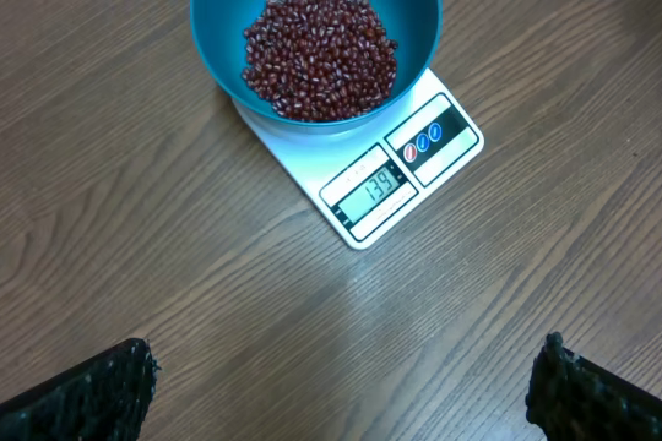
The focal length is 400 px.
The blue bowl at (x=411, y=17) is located 29 centimetres from the end effector's fingertips.
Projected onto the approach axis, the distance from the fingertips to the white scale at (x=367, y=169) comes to 25 centimetres.
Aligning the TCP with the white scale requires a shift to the right.
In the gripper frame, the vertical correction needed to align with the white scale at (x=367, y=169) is 4 centimetres down.
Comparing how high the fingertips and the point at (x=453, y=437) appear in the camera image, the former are higher.
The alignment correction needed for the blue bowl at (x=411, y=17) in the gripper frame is 5 centimetres right and 8 centimetres up.
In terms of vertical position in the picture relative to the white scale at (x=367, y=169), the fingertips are further down.
